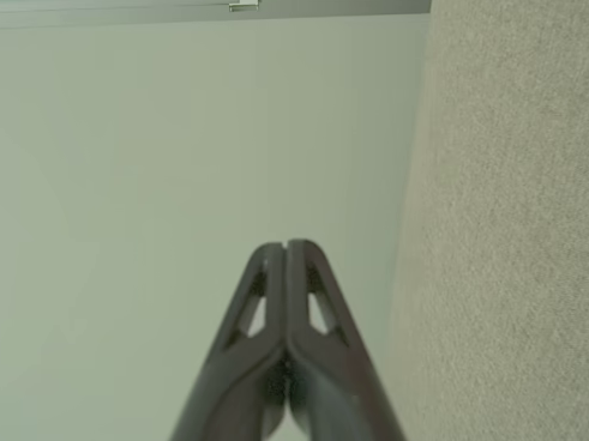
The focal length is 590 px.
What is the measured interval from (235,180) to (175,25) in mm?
223

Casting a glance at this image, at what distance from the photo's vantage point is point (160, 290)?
913mm

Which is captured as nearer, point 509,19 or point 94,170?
point 509,19

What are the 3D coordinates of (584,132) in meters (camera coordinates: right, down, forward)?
(0.103, -0.031, 0.213)

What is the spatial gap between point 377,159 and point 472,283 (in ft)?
1.687

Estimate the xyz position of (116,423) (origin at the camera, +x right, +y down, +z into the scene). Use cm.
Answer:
(-32.2, 37.2, 107.0)

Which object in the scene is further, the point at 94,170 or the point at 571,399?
the point at 94,170

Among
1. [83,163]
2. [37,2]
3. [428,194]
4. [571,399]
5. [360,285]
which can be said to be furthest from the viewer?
[360,285]

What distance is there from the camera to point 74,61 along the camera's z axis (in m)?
0.716

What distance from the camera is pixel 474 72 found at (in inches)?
12.06

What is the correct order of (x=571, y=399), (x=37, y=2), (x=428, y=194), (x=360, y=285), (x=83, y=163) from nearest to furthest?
(x=571, y=399)
(x=428, y=194)
(x=37, y=2)
(x=83, y=163)
(x=360, y=285)

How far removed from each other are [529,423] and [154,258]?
69.0 centimetres

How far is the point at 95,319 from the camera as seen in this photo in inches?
36.86

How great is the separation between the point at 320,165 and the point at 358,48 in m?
0.167

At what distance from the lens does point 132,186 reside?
0.814m

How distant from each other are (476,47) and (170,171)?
56.8 centimetres

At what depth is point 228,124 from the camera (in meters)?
0.776

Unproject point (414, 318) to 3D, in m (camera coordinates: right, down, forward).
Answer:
(0.088, 0.072, 0.439)

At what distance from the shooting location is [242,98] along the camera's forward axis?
0.760 metres

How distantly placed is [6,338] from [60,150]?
36.5cm

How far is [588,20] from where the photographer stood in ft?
0.681

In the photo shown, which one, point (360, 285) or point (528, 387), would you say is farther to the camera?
point (360, 285)

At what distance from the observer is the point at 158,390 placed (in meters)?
1.031
